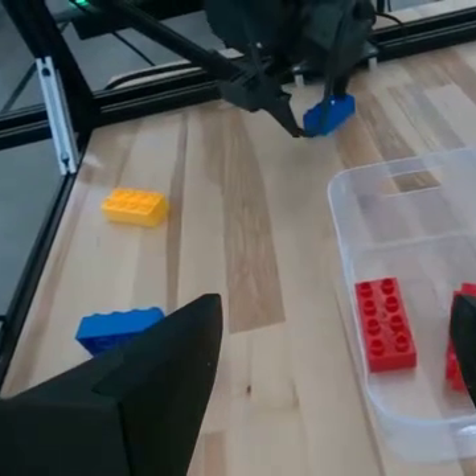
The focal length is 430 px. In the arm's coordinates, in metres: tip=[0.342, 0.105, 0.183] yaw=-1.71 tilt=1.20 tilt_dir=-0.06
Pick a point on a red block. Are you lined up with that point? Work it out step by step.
Red block: pixel (385, 324)
Where the gripper would land if lowered straight down: below the picture
Gap right in the picture ≈ 0.017 m
Gap up in the picture ≈ 0.108 m
Picture right, in the arm's axes = (cos(yaw), sin(yaw)) = (cos(-1.71), sin(-1.71)) = (-0.139, -0.990)
Picture up, in the arm's axes = (-sin(yaw), cos(yaw)) = (0.990, -0.139)
Move = gap right × picture right + gap up × picture up = 0.017 × (-0.139, -0.990) + 0.108 × (0.990, -0.139) = (0.105, -0.032) m
New position = tip + move = (0.342, 0.105) + (0.105, -0.032) = (0.447, 0.073) m
Length of the move = √(0.105² + (-0.032)²) = 0.110 m
Lined up (within 0.02 m)? 0.110 ≥ 0.02, so no
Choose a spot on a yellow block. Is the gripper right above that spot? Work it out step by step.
Yellow block: pixel (138, 206)
Where the gripper would land if lowered straight down: below the picture
Gap right in the picture ≈ -0.208 m
Gap up in the picture ≈ 0.277 m
Picture right, in the arm's axes = (cos(yaw), sin(yaw)) = (cos(-1.71), sin(-1.71)) = (-0.139, -0.990)
Picture up, in the arm's axes = (-sin(yaw), cos(yaw)) = (0.990, -0.139)
Move = gap right × picture right + gap up × picture up = -0.208 × (-0.139, -0.990) + 0.277 × (0.990, -0.139) = (0.303, 0.167) m
New position = tip + move = (0.342, 0.105) + (0.303, 0.167) = (0.645, 0.272) m
Length of the move = √(0.303² + 0.167²) = 0.346 m
Lined up (within 0.02 m)? 0.346 ≥ 0.02, so no
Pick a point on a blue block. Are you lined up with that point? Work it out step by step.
Blue block: pixel (105, 329)
Where the gripper would land if lowered straight down: below the picture
Gap right in the picture ≈ -0.189 m
Gap up in the picture ≈ 0.121 m
Picture right, in the arm's axes = (cos(yaw), sin(yaw)) = (cos(-1.71), sin(-1.71)) = (-0.139, -0.990)
Picture up, in the arm's axes = (-sin(yaw), cos(yaw)) = (0.990, -0.139)
Move = gap right × picture right + gap up × picture up = -0.189 × (-0.139, -0.990) + 0.121 × (0.990, -0.139) = (0.146, 0.170) m
New position = tip + move = (0.342, 0.105) + (0.146, 0.170) = (0.488, 0.275) m
Length of the move = √(0.146² + 0.170²) = 0.224 m
Lined up (within 0.02 m)? 0.224 ≥ 0.02, so no
